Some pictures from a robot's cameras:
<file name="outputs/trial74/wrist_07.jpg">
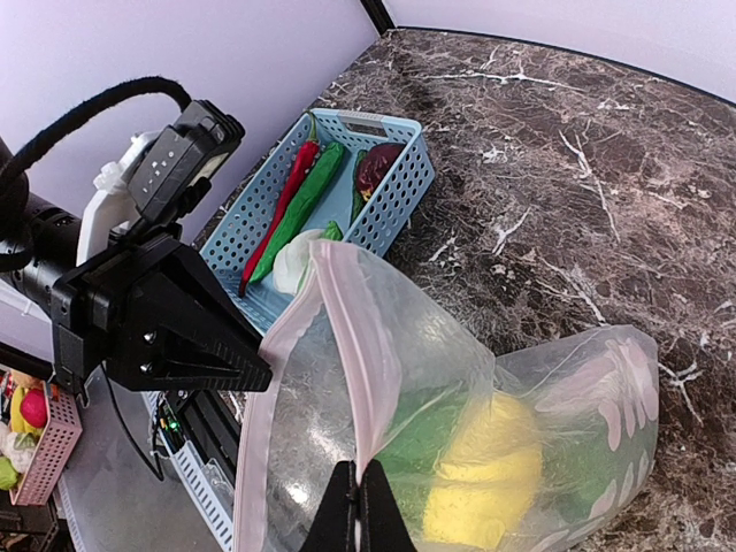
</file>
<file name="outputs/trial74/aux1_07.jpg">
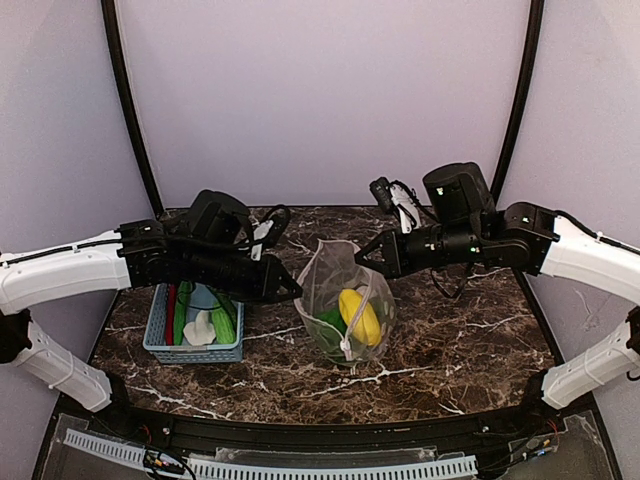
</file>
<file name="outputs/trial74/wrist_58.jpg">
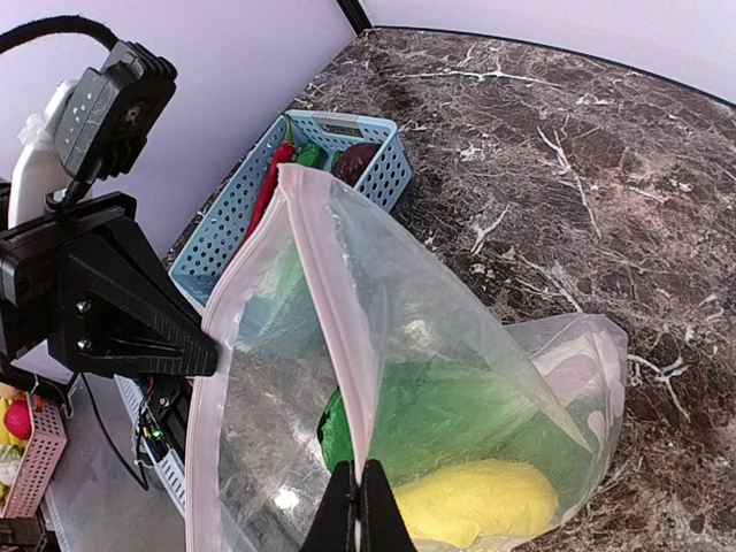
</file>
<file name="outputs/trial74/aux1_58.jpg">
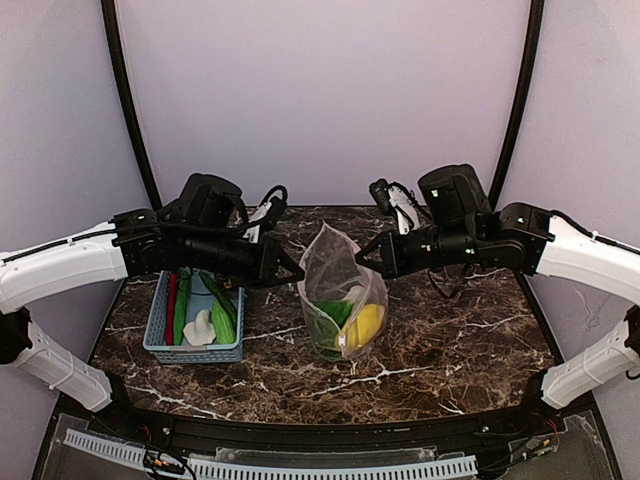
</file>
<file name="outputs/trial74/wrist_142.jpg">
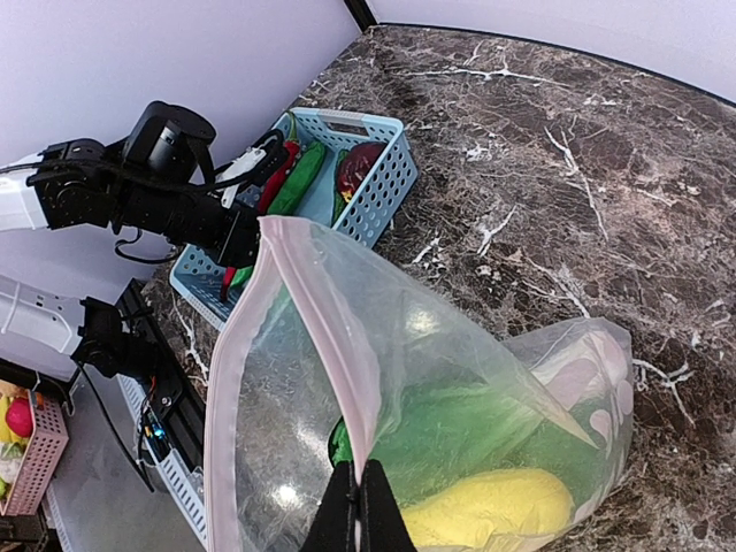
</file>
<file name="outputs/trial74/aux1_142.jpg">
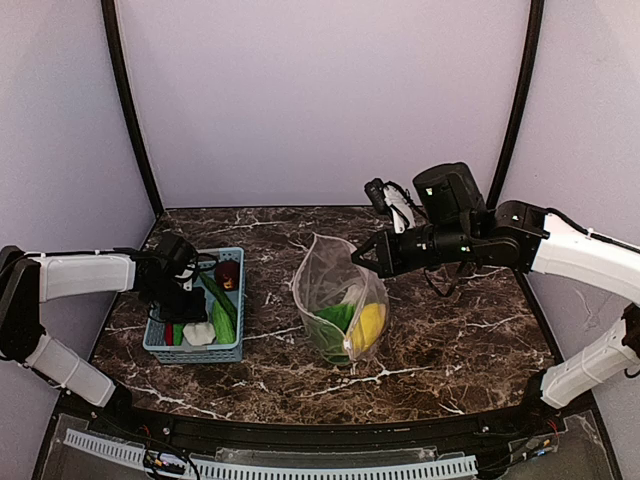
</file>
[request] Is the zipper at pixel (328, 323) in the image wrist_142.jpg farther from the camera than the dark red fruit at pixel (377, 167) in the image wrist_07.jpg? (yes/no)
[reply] no
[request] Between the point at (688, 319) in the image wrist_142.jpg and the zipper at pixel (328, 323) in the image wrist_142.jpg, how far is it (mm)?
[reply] 353 mm
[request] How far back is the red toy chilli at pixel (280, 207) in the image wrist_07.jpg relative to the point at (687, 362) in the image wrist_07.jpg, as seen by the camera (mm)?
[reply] 288 mm
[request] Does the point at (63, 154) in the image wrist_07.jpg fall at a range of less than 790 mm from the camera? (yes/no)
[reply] yes
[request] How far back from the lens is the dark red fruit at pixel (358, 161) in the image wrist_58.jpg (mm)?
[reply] 435 mm
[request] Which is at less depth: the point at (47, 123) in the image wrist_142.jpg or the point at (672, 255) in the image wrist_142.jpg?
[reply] the point at (672, 255) in the image wrist_142.jpg
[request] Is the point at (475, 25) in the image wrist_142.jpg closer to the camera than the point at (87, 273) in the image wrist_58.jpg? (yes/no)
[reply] no
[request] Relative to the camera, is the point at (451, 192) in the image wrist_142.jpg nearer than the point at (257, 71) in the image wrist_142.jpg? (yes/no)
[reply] yes
